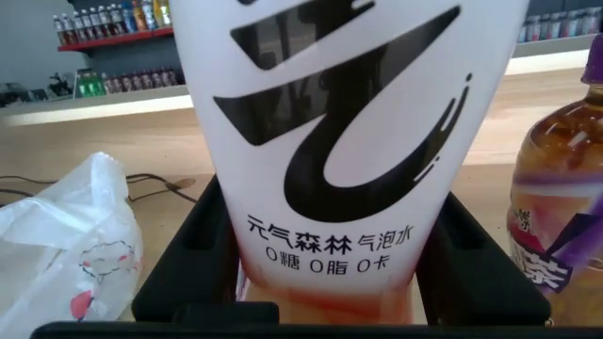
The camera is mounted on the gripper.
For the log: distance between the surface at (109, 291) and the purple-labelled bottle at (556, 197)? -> 368 millimetres
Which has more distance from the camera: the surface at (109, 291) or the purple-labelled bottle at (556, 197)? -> The surface at (109, 291)
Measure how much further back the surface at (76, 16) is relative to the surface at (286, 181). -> 2088 millimetres
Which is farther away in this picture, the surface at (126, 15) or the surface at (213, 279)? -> The surface at (126, 15)
